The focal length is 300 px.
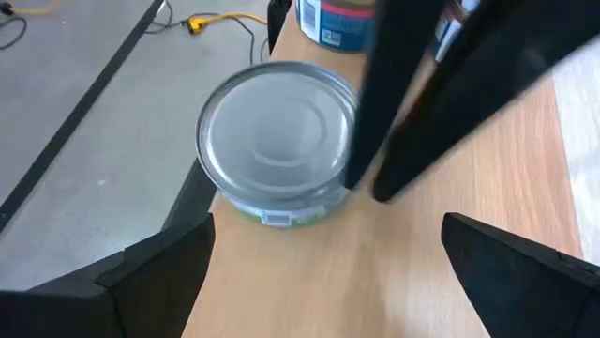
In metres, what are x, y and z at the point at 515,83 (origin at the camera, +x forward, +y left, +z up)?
(0.051, -0.036, 0.015)

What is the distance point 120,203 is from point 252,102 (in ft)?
4.05

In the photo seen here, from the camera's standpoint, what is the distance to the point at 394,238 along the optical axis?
157 millimetres

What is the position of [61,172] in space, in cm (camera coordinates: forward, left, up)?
(121.8, 97.8, -0.1)

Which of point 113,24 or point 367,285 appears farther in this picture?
point 113,24

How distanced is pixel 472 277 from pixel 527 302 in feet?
0.06

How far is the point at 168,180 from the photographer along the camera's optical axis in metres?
1.21

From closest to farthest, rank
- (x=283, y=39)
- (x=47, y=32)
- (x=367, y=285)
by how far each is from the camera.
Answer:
(x=367, y=285), (x=283, y=39), (x=47, y=32)

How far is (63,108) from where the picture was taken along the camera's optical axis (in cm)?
135.3

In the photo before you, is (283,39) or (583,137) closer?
(283,39)

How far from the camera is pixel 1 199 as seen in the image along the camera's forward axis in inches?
45.85

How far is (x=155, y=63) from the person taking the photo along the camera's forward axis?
148.1 cm

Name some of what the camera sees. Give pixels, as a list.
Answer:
- silver-grey tin [278, 141]

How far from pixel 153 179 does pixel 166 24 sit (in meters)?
0.91

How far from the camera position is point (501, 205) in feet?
0.55

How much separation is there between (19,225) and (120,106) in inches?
23.61

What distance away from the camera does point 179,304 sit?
8.2 cm

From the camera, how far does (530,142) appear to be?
185 mm
